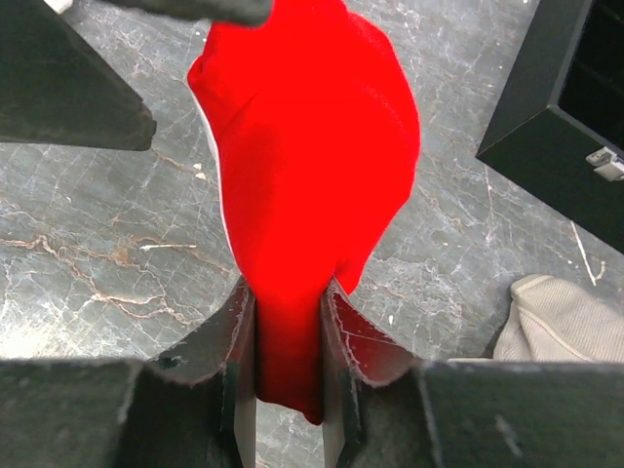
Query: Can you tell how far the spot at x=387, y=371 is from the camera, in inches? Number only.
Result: 3
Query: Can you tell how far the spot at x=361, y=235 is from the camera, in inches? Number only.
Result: 5
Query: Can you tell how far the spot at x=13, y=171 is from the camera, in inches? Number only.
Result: 10
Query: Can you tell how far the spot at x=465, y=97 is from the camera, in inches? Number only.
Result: 14
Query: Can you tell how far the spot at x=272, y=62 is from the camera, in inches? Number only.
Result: 5
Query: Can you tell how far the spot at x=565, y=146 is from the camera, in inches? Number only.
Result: 12
